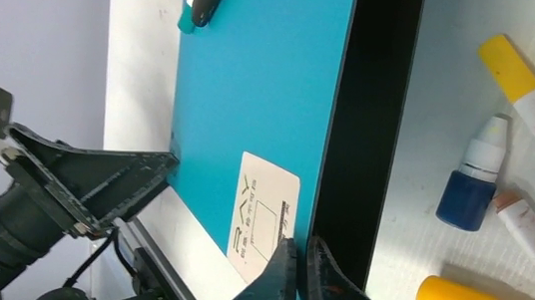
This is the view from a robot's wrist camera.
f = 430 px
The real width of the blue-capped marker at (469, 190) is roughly 1.6 cm.
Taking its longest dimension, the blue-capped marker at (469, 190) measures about 5.2 cm.
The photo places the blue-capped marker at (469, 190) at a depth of 18.8 cm.
